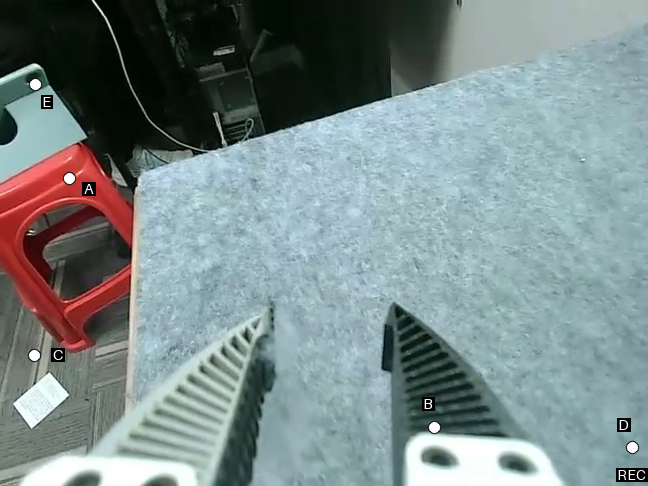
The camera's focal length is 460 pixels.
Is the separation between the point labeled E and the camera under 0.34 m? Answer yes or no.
No.
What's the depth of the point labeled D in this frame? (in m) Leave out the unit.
0.19
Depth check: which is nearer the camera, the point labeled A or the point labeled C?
point labeled A
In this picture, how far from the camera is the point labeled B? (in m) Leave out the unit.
0.08
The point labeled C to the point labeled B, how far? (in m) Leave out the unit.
1.26
